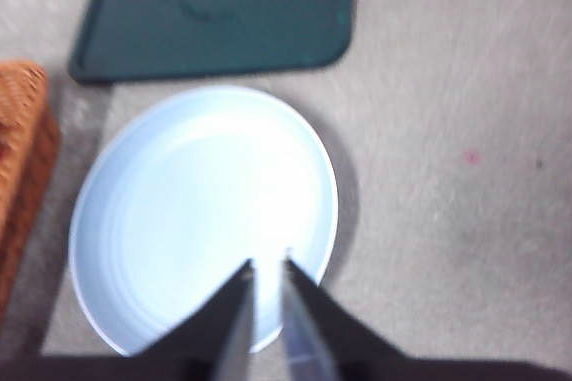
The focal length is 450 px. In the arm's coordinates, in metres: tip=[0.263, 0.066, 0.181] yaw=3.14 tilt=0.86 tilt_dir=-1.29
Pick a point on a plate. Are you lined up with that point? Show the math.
Plate: at (217, 179)
Going straight down, the gripper lands at: (355, 349)
Gap right in the picture ≈ -0.095 m
Gap up in the picture ≈ 0.124 m
Picture right, in the arm's axes = (cos(yaw), sin(yaw)) = (cos(3.14), sin(3.14)) = (-1.000, 0.002)
Picture up, in the arm's axes = (-sin(yaw), cos(yaw)) = (-0.002, -1.000)
Move = gap right × picture right + gap up × picture up = -0.095 × (-1.000, 0.002) + 0.124 × (-0.002, -1.000) = (0.095, -0.124) m
New position = tip + move = (0.263, 0.066) + (0.095, -0.124) = (0.358, -0.058) m
Distance to move = √(0.095² + (-0.124)²) = 0.156 m
Lined up (within 0.02 m)? 0.156 ≥ 0.02, so no
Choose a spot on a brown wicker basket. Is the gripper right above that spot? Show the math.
Brown wicker basket: at (6, 93)
Going straight down, the gripper lands at: (355, 349)
Gap right in the picture ≈ -0.277 m
Gap up in the picture ≈ 0.209 m
Picture right, in the arm's axes = (cos(yaw), sin(yaw)) = (cos(3.14), sin(3.14)) = (-1.000, 0.002)
Picture up, in the arm's axes = (-sin(yaw), cos(yaw)) = (-0.002, -1.000)
Move = gap right × picture right + gap up × picture up = -0.277 × (-1.000, 0.002) + 0.209 × (-0.002, -1.000) = (0.277, -0.210) m
New position = tip + move = (0.263, 0.066) + (0.277, -0.210) = (0.540, -0.144) m
Distance to move = √(0.277² + (-0.210)²) = 0.348 m
Lined up (within 0.02 m)? 0.348 ≥ 0.02, so no
